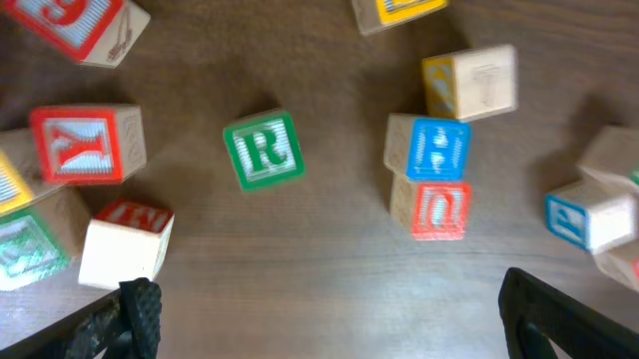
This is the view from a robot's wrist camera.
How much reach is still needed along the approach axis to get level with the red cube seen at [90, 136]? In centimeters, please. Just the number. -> 5
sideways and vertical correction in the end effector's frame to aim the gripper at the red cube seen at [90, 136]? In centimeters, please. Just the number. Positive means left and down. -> [9, -3]
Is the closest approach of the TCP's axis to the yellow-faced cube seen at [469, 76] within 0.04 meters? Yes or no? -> no
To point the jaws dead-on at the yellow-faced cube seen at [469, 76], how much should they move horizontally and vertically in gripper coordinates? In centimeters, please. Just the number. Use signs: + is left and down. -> [-7, -5]
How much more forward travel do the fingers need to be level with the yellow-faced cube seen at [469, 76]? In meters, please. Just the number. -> 0.08
